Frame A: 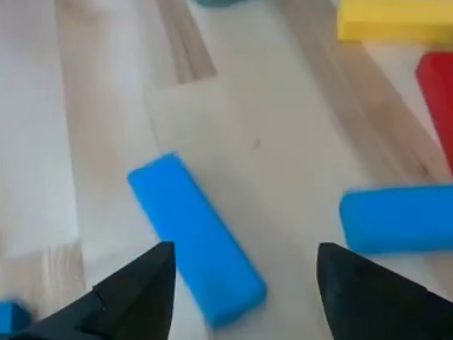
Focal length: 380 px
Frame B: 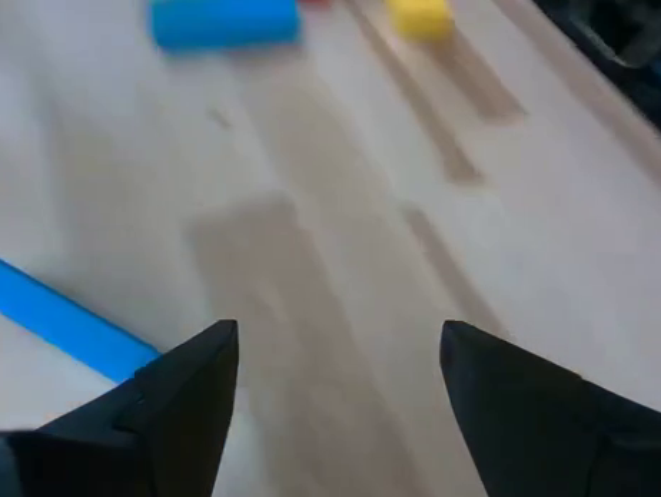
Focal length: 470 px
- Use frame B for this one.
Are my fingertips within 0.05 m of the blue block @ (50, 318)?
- no
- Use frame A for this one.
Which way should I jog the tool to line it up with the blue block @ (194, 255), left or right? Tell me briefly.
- Relative to the gripper, the blue block @ (194, 255) is on the left.
